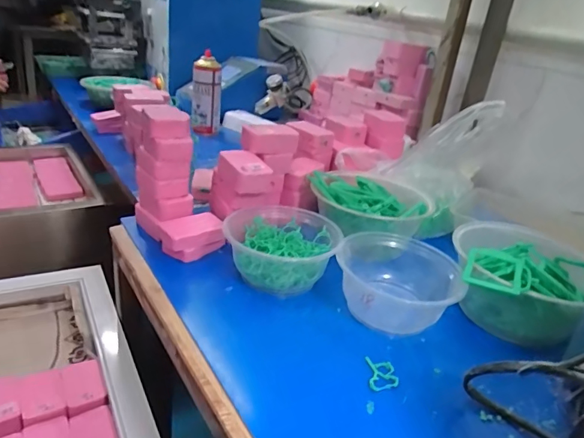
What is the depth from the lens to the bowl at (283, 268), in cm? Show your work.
Edge pixels: (225, 237), (343, 237)
True span across the line of sight ≈ 14.1 cm
Span in the image = 343 - 225 = 118 px
Focal length ≈ 450 px
Distance from the camera = focal length × true span / span in the image = 450 × 14.1 / 118 = 53.8 cm
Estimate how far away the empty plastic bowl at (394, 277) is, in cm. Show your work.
Edge pixels: (342, 284), (467, 284)
True span across the line of sight ≈ 13.7 cm
Span in the image = 467 - 342 = 125 px
Distance from the camera = focal length × true span / span in the image = 450 × 13.7 / 125 = 49.3 cm
